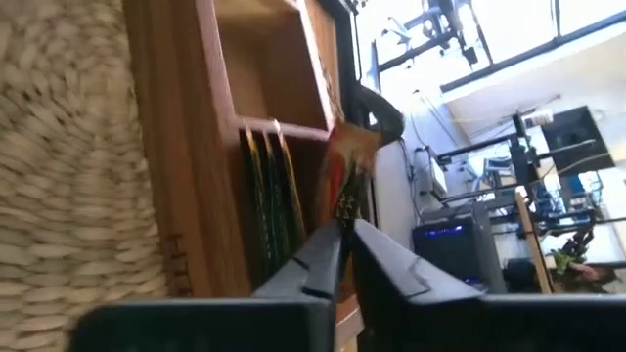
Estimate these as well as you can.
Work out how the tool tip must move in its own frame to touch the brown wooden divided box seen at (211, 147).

Left: 49 mm, then up: 26 mm, then forward: 15 mm.

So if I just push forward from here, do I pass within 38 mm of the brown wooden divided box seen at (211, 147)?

No.

